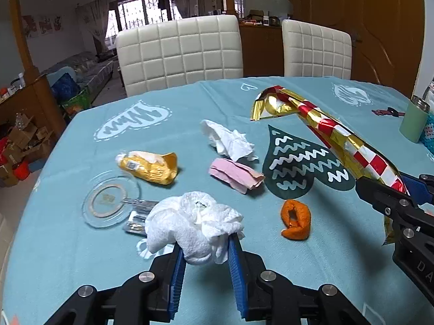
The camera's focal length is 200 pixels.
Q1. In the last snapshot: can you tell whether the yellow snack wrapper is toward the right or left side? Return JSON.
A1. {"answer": "left"}

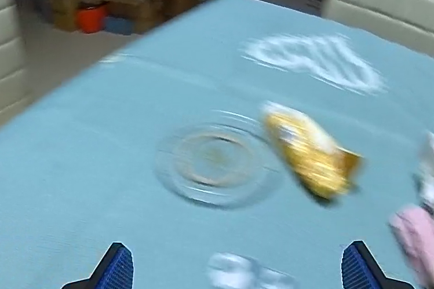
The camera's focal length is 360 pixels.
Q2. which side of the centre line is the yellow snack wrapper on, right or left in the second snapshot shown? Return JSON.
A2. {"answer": "right"}

